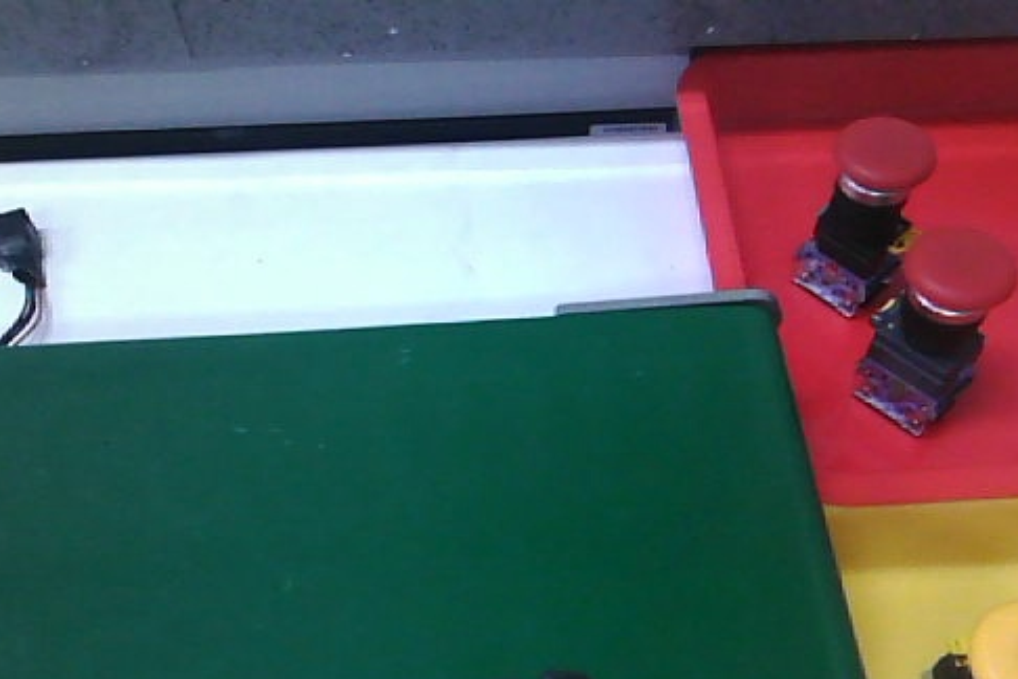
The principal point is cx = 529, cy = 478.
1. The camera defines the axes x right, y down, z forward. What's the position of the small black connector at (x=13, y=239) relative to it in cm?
(-22.9, -10.6, 46.2)
